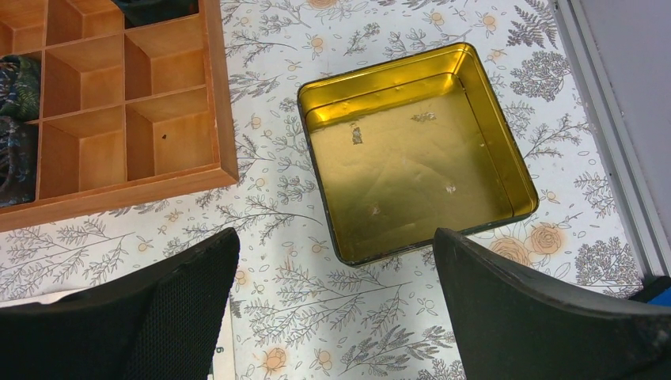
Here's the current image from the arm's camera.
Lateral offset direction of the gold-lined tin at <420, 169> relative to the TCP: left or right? right
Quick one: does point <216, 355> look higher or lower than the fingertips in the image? lower
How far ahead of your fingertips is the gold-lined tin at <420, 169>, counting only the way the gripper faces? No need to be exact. 15 cm
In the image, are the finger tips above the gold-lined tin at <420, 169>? no
